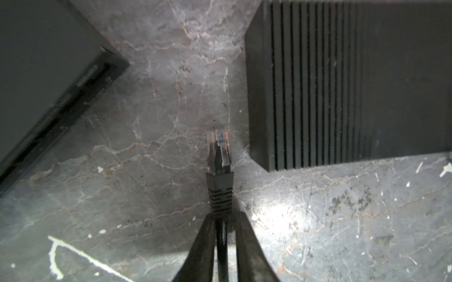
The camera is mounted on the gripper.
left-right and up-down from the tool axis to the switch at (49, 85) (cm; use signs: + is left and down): (+6.6, -7.6)
